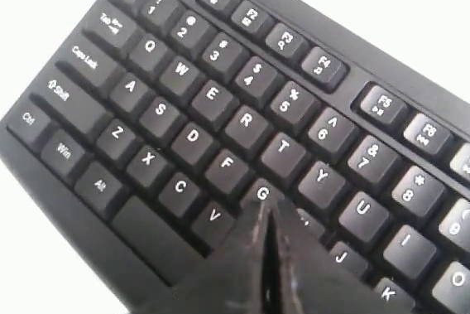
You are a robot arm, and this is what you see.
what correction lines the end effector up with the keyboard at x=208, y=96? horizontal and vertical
0.024 metres left, 0.030 metres up
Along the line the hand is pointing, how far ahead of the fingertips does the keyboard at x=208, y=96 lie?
0.066 metres
